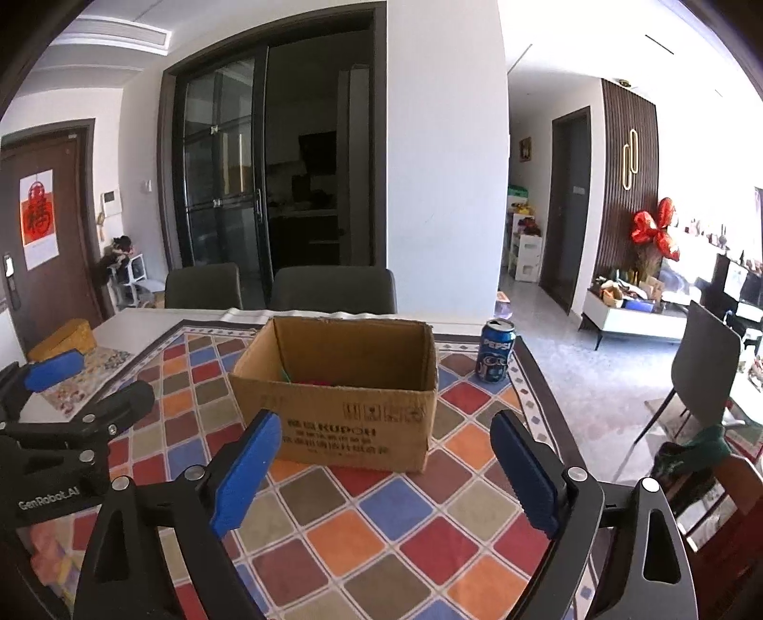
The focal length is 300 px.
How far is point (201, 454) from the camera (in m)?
0.353
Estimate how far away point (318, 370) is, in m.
0.455
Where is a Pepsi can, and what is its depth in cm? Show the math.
Position in the image: (496, 351)
Edges: (478, 347), (510, 353)
Apparent span = sqrt((510 - 478)^2 + (353 - 347)^2) = 33 px
Actual span ≈ 5.7 cm
Depth = focal length * actual span / apparent span = 300 * 5.7 / 33 = 51.8 cm
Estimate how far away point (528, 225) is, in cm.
321.5
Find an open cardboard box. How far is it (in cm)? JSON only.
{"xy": [344, 396], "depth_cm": 28.5}
